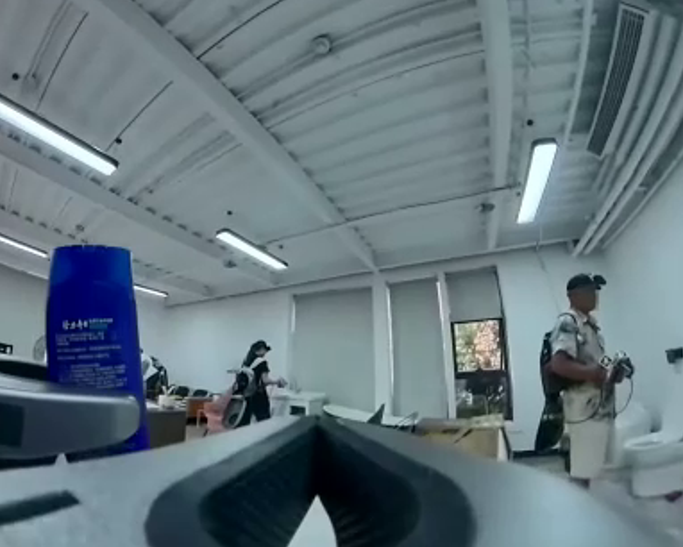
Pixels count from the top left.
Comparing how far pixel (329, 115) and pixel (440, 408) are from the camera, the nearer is pixel (329, 115).
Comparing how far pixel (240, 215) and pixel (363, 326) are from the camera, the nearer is pixel (240, 215).
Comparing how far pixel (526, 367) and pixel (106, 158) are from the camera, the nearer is pixel (106, 158).
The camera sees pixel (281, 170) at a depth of 2.08m.
